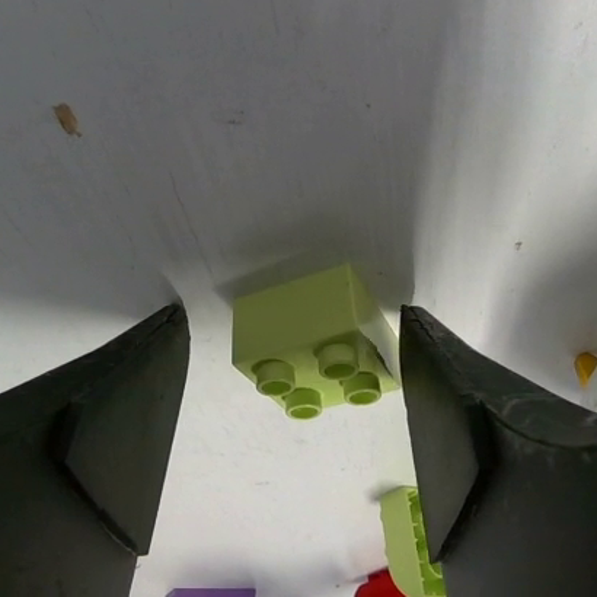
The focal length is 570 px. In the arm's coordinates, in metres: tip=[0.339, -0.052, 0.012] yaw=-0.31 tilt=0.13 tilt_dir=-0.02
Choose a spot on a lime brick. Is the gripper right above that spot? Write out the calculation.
Lime brick: at (312, 335)
Where the gripper would land: (292, 317)
Error right in the picture ≈ 0.004 m
Error up in the picture ≈ 0.015 m, ignoring height (the point only appears below the landing spot because of the viewpoint)
Picture right, in the arm's axes = (cos(yaw), sin(yaw)) = (cos(-0.31), sin(-0.31)) = (0.952, -0.305)
Picture up, in the arm's axes = (-sin(yaw), cos(yaw)) = (0.305, 0.952)
Move = error right × picture right + error up × picture up = 0.004 × (0.952, -0.305) + 0.015 × (0.305, 0.952) = (0.008, 0.013) m
Goal = tip + move = (0.339, -0.052) + (0.008, 0.013) = (0.347, -0.039) m
Length of the move = √(0.008² + 0.013²) = 0.015 m
Lined up (within 0.02 m)? 0.015 < 0.02, so yes
